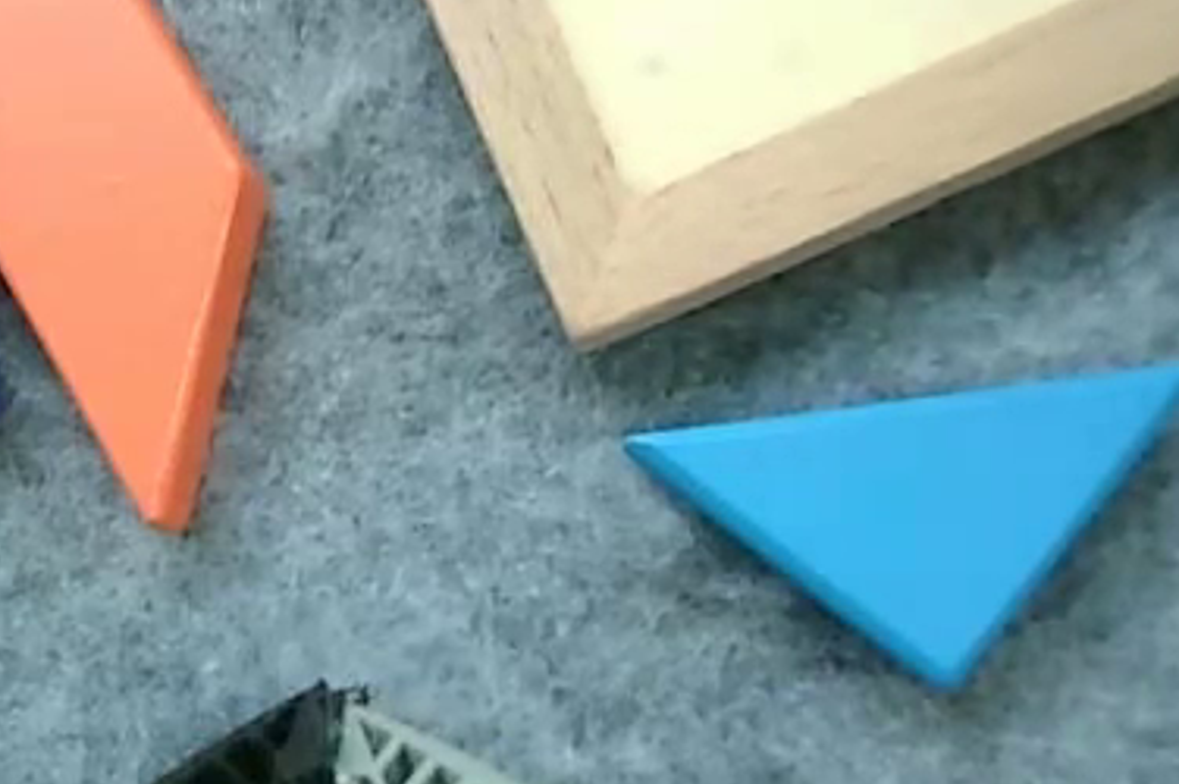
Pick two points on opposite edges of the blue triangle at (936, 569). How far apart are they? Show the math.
Physical span ≈ 2.3 cm
Edge pixels: (914, 398), (952, 684)
Span in pixels = √((952 − 914)² + (684 − 398)²) = 289 px
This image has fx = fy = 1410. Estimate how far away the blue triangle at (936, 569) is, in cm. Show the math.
Distance = focal length × physical span / span in pixels = 1410 × 2.3 / 289 = 11.2 cm
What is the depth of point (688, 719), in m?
0.124
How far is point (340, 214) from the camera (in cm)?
13.2
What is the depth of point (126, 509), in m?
0.135
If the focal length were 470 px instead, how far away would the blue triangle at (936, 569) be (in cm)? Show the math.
Distance = focal length × physical span / span in pixels = 470 × 2.3 / 289 = 3.7 cm
